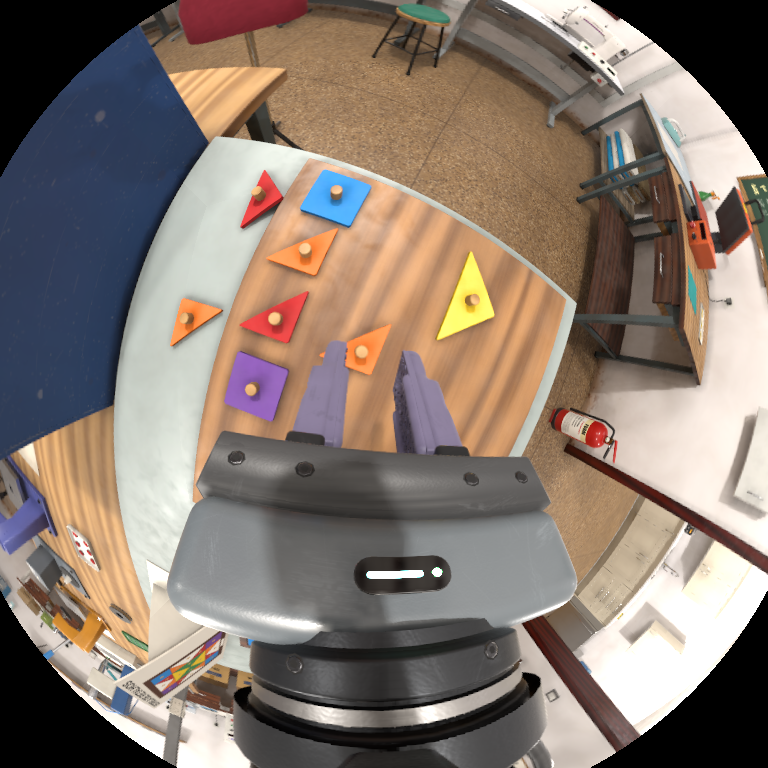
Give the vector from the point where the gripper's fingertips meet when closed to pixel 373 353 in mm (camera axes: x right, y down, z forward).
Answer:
(-3, -21, 111)

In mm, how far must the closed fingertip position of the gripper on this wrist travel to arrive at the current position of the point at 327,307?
130

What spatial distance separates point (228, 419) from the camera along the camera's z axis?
25.3cm

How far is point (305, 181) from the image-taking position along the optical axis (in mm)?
219

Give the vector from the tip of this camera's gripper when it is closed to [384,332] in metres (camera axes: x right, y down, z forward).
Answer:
(0.008, -0.042, 0.109)

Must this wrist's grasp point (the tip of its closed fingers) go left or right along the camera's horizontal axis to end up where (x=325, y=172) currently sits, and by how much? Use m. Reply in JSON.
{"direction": "left", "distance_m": 0.056}

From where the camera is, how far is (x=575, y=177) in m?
1.141

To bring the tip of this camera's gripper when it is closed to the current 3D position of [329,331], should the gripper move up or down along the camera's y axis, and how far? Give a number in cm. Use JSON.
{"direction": "up", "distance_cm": 4.3}

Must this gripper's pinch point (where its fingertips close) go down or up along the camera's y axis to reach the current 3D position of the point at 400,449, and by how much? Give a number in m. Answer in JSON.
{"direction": "down", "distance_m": 0.039}

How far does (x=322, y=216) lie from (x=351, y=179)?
57 millimetres

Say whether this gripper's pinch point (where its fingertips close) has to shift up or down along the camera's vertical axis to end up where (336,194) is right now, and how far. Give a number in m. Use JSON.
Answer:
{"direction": "up", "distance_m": 0.180}

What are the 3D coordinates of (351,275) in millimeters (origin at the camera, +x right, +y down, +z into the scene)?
(-33, -111, 251)

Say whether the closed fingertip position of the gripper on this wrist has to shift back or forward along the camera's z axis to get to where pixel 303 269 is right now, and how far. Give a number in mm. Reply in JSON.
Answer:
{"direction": "forward", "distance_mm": 82}

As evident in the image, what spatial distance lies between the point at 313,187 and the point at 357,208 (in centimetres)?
5.5

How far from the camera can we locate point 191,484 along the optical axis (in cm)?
26.3

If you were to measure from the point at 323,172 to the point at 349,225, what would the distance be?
76 millimetres

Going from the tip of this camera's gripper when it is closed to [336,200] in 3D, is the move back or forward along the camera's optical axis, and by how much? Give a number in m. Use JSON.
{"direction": "forward", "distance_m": 0.073}

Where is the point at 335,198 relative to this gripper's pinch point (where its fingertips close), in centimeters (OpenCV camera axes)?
(-4.3, -18.1, 6.8)

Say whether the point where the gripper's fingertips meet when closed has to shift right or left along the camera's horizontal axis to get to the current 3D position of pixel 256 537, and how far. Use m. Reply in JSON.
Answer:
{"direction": "left", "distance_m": 0.017}

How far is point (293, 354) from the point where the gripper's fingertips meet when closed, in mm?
134
